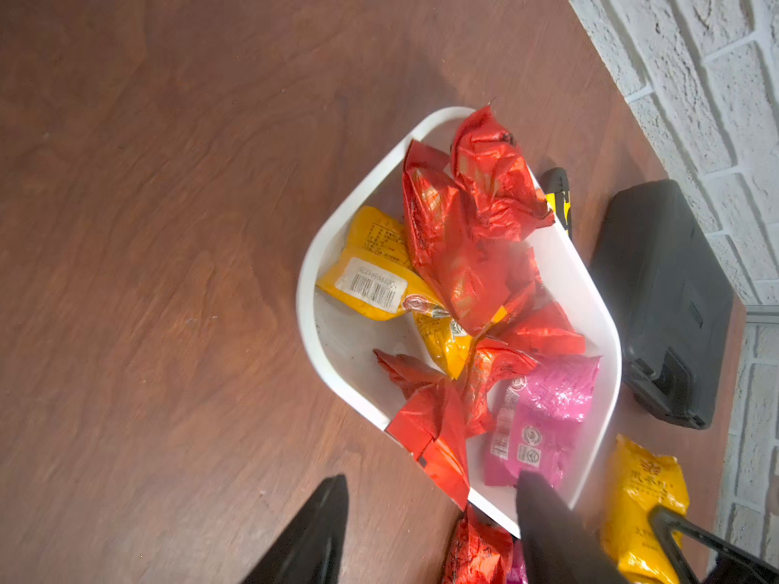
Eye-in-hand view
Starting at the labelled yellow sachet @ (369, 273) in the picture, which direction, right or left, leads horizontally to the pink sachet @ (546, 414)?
right
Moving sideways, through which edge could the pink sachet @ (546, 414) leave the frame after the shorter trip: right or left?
right
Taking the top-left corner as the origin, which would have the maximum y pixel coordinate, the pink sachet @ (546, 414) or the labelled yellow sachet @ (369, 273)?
the pink sachet
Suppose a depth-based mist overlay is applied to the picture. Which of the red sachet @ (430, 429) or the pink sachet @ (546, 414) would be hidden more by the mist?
the pink sachet
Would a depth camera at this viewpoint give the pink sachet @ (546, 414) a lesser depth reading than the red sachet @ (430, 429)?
no
